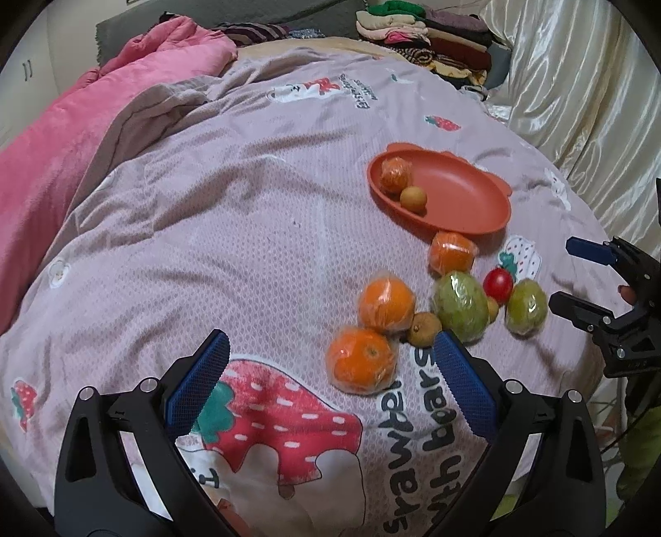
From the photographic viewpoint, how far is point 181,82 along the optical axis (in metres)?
0.326

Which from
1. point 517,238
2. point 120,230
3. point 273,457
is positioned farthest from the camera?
point 517,238

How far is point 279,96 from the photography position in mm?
376

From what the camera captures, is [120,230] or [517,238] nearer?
[120,230]

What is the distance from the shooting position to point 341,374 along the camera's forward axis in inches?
5.24

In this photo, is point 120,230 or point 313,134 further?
point 313,134

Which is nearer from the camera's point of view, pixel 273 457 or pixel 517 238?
pixel 273 457

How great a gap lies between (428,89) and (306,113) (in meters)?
0.413

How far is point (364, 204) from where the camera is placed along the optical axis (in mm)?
236

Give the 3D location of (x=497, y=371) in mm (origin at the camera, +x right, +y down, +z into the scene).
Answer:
(130, 84, 154)

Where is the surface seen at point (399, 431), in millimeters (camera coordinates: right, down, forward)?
(41, 100, 125)

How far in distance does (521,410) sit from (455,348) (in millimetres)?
42

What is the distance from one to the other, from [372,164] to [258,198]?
0.402 ft

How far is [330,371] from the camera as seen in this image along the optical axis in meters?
0.138

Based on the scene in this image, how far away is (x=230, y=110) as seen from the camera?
0.338 metres

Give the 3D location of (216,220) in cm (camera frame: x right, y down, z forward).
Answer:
(-10.3, -4.0, 21.3)

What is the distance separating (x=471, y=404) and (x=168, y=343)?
0.568ft

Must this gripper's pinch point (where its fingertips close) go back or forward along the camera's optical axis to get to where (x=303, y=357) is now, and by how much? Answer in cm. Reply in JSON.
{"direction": "forward", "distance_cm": 2.2}

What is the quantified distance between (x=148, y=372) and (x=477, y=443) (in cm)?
22.3

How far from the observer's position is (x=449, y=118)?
0.390m

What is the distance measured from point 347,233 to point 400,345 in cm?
9.9

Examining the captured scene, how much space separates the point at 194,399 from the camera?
0.232 feet

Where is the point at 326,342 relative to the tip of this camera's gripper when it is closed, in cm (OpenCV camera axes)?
(-0.2, 1.6, 3.0)

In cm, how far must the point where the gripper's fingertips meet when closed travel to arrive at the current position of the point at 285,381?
4.8

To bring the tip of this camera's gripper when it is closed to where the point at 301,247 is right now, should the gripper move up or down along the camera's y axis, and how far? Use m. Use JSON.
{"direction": "up", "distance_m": 0.048}

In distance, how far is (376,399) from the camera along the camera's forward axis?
5.61 inches

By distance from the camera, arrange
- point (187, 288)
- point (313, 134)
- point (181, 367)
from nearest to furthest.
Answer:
1. point (181, 367)
2. point (187, 288)
3. point (313, 134)
